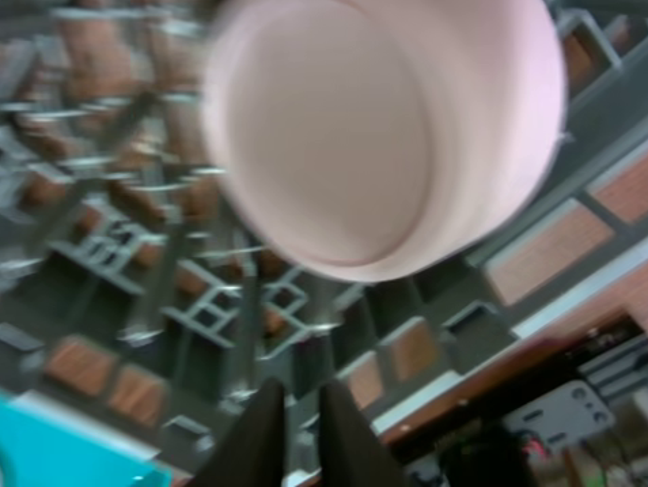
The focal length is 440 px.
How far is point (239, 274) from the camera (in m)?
0.260
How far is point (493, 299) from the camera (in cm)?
18.8
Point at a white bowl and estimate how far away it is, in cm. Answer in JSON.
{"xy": [383, 106], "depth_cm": 11.4}
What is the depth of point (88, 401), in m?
0.198
